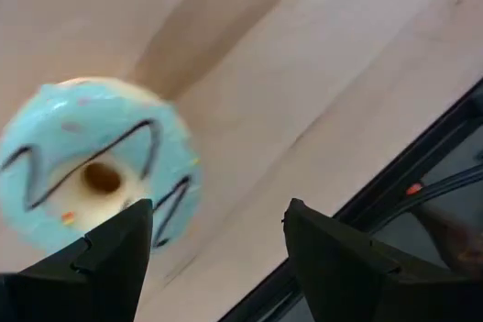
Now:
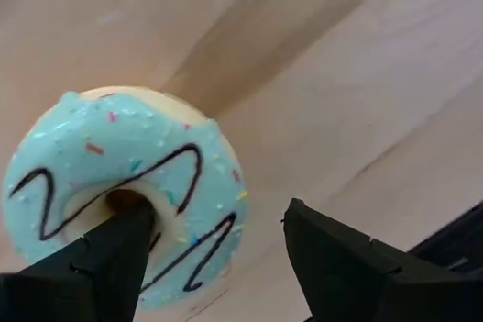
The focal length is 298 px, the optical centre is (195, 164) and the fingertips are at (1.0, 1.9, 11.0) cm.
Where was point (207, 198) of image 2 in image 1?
[164, 164]
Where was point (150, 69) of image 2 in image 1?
[114, 60]
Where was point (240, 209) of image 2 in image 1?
[194, 172]
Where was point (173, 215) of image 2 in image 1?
[137, 180]
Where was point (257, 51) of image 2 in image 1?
[202, 43]
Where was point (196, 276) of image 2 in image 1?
[161, 233]
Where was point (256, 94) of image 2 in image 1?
[204, 79]
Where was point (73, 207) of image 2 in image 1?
[55, 179]
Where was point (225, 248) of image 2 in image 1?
[184, 207]
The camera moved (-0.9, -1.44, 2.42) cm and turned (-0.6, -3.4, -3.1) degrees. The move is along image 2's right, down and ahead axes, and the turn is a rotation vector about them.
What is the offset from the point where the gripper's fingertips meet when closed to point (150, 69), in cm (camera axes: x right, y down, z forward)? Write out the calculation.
In image 1: (114, 60)
Lens distortion: small
Without the rotation = (114, 60) rotated by (0.6, 3.4, 3.1) degrees = (138, 54)
Disparity in y = 54 - 69 = -15 px
Pixels from centre = 54 - 164 = -110 px
Depth = (focal length · move down - pixels from centre · move ahead) / disparity = (298 · (-1.44) - (-110) · 2.42) / (-15) = (-429.12 - (-266.2)) / (-15) = -162.92 / (-15) = 10.9 cm
Right of the camera = (x - centre x) · depth / focal length = (150 - 195) · 10.9 / 298 = -1.6 cm
Down from the camera = (y - centre y) · depth / focal length = (69 - 164) · 10.9 / 298 = -3.5 cm
From the fingertips = (right, down, depth) - fingertips = (-1.6, -3.5, 10.9) - (1.0, 1.9, 11.0) = (-2.6, -5.4, -0.1) cm
Between the fingers? no
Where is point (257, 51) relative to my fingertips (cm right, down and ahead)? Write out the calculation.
In image 1: (202, 43)
Lens distortion: small
Without the rotation = (202, 43) rotated by (0.6, 3.4, 3.1) degrees = (226, 40)
Disparity in x = 226 - 257 = -31 px
Pixels from centre = 226 - 195 = 31 px
Depth = (focal length · move right - pixels from centre · move ahead) / disparity = (298 · (-0.9) - 31 · 2.42) / (-31) = (-268.2 - 75.02) / (-31) = -343.22 / (-31) = 11.1 cm
Right of the camera = (x - centre x) · depth / focal length = (257 - 195) · 11.1 / 298 = 2.3 cm
Down from the camera = (y - centre y) · depth / focal length = (51 - 164) · 11.1 / 298 = -4.2 cm
From the fingertips = (right, down, depth) - fingertips = (2.3, -4.2, 11.1) - (1.0, 1.9, 11.0) = (1.3, -6.1, 0.1) cm
Between the fingers? no
